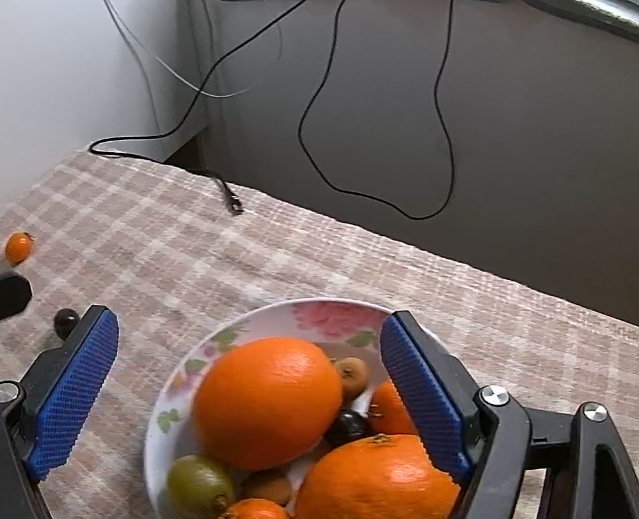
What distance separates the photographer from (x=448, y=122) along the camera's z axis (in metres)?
0.488

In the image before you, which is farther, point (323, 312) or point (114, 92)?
point (114, 92)

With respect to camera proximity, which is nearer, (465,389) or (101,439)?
(465,389)

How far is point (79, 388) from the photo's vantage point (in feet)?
0.259

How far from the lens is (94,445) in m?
0.195

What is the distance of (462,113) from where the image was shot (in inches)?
18.48

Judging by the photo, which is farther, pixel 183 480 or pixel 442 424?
pixel 183 480

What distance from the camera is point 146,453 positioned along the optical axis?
6.71 inches

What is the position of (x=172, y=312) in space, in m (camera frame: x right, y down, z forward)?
(-0.103, 0.040, 0.266)

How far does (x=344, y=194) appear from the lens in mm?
649

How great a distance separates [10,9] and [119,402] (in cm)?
39.8

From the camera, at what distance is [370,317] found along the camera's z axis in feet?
0.777

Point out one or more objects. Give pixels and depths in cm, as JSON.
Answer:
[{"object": "floral plate", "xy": [295, 316], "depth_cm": 23.7}, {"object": "small brown fruit", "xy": [352, 371], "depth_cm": 21.6}, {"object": "green fruit", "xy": [200, 486], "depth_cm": 14.8}]

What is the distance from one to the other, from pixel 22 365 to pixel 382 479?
0.251 m

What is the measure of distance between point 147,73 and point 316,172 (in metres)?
0.313

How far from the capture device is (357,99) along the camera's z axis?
515 mm

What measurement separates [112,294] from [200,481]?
0.587 ft

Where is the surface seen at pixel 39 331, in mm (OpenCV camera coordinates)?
(-207, 62, 241)
